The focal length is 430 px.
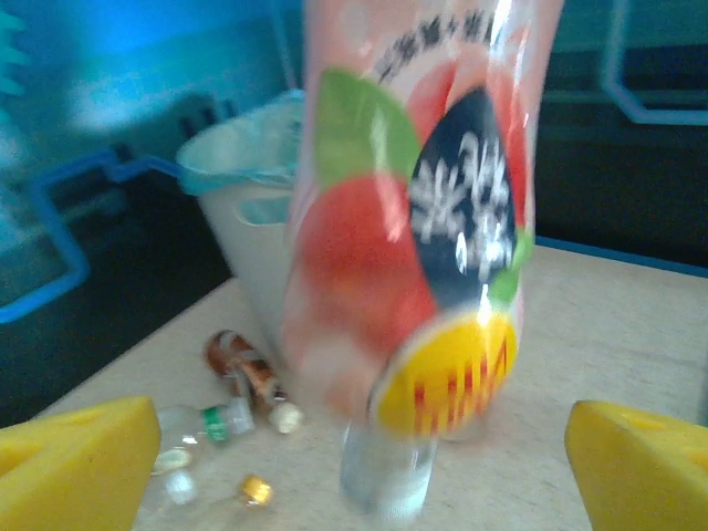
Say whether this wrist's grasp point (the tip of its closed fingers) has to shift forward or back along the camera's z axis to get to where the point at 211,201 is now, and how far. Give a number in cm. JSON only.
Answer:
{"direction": "forward", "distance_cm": 32.4}

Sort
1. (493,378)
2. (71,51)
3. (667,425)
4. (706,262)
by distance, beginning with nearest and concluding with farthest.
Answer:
(667,425), (493,378), (71,51), (706,262)

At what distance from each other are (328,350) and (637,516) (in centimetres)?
6.8

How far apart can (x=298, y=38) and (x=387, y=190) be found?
2.721ft

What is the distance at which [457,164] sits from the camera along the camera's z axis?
0.090 meters

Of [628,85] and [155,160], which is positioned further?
[155,160]

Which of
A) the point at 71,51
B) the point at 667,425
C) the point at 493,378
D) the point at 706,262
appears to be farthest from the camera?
the point at 706,262

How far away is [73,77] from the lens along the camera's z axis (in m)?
0.545

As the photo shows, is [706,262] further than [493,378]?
Yes

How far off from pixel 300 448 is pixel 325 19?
474mm

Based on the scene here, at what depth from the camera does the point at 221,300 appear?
0.756m

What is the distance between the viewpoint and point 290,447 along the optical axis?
0.487 m

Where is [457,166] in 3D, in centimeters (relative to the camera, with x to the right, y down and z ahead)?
(2.2, -2.1, 9.0)

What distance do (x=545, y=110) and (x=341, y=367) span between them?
672mm

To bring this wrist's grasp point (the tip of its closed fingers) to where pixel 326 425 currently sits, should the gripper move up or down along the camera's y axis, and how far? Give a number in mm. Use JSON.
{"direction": "down", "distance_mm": 154}

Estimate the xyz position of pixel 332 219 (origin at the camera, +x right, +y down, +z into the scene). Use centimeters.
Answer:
(-0.5, -1.0, 9.4)

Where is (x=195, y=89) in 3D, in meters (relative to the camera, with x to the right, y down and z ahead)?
(-0.249, -0.276, 0.672)

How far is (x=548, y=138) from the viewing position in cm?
67.1

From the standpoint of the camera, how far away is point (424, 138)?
8.8 centimetres

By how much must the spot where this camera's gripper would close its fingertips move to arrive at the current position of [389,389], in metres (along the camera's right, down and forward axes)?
(0.007, -0.005, 0.006)

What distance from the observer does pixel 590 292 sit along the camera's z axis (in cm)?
61.4

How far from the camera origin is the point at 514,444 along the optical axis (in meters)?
0.445

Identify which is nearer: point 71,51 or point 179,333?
point 71,51

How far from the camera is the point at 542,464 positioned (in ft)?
1.385

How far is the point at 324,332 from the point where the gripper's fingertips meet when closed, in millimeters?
23

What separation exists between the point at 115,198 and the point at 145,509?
415 mm

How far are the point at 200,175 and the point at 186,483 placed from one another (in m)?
0.304
